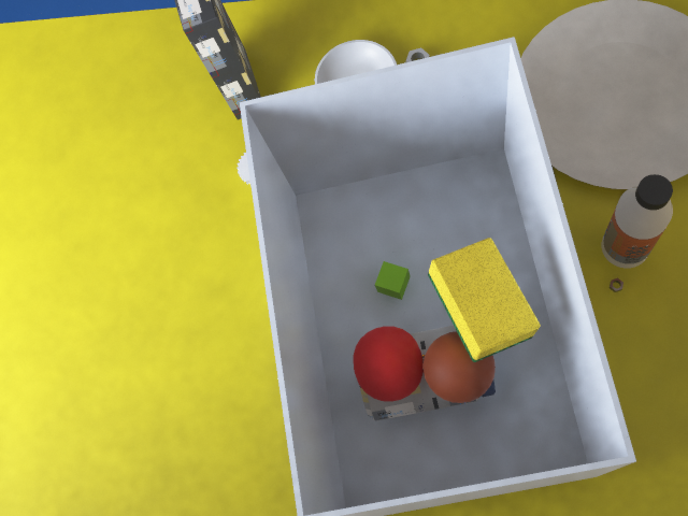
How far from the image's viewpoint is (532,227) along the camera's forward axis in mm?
824

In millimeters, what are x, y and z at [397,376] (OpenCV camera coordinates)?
(48, 107, 710)

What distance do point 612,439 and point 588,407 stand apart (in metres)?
0.082

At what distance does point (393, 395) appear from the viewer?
71.9cm

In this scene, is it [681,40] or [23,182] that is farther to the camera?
[23,182]

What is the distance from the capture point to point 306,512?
24.73 inches

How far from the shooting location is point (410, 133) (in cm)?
84.5

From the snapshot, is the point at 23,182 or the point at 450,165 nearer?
the point at 450,165

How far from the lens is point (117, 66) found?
3.435 ft

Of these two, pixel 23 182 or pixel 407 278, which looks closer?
pixel 407 278

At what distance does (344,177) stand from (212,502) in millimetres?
390

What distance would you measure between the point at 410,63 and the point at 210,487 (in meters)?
0.490

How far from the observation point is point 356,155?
87.1 cm

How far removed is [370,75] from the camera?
2.384ft

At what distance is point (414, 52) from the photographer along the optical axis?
0.964m

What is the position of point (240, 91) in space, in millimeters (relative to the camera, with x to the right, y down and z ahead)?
(-123, -197, 937)

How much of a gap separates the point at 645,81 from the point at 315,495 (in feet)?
1.975
